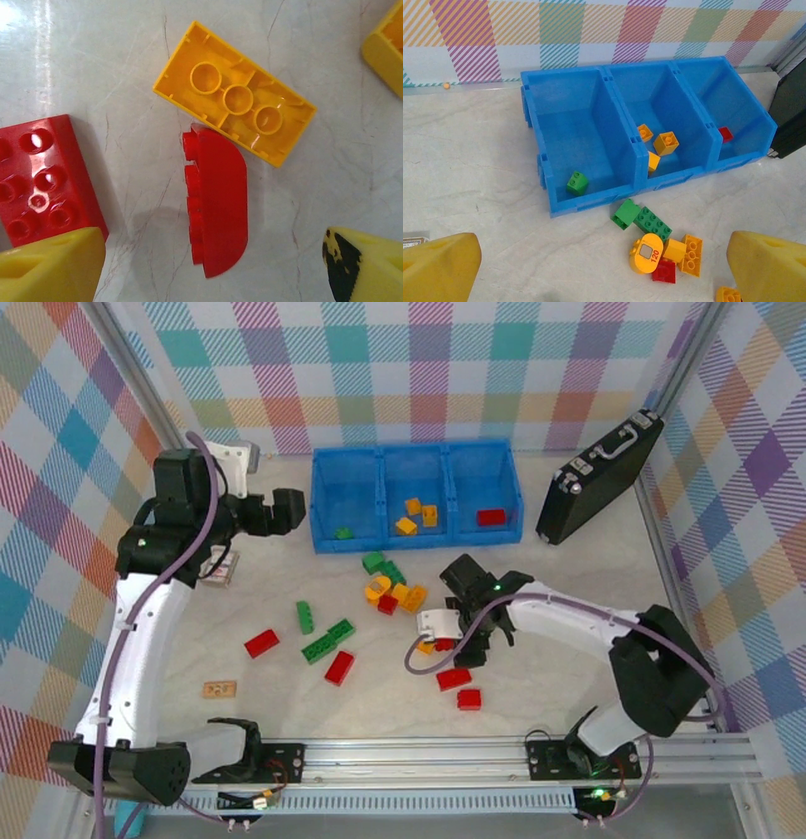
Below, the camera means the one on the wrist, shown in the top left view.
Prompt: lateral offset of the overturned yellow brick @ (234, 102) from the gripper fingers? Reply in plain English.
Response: Roughly 0.4 in to the right.

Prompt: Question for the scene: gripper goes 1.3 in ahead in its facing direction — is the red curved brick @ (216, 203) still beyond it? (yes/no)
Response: no

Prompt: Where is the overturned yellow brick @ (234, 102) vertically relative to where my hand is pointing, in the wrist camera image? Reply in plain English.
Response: It's 1.5 in up.

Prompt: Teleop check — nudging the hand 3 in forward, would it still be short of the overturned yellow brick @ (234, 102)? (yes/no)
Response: no

